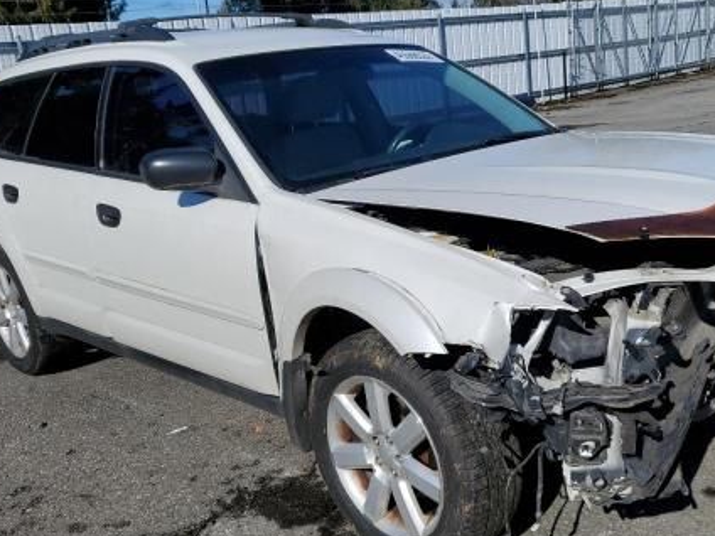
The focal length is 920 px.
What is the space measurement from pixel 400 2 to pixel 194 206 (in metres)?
42.9

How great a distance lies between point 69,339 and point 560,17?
19.4 meters

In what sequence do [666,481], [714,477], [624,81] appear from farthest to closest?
[624,81] → [714,477] → [666,481]

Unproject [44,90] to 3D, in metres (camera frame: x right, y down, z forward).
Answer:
(-1.64, -0.93, 4.97)

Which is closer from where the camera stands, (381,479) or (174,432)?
(381,479)

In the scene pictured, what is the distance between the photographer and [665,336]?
2.82 meters

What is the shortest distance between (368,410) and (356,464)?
0.22m

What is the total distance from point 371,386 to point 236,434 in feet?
4.97

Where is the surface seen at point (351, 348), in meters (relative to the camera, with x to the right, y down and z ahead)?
(-0.02, 0.27, 3.09)

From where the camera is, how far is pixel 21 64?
5.38 meters

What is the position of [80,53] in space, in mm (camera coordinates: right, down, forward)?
(-1386, -1073, 4737)

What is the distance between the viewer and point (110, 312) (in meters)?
4.42

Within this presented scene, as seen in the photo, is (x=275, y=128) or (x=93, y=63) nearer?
(x=275, y=128)

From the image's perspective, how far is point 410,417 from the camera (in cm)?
294

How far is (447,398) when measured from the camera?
110 inches

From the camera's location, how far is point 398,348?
9.02ft

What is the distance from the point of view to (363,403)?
3276 mm

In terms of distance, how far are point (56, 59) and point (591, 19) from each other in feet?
66.8

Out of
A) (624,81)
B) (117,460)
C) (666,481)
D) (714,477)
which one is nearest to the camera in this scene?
(666,481)

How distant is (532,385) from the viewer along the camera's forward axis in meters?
2.62

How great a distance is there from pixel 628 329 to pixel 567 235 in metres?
0.46

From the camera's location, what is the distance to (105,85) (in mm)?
4404
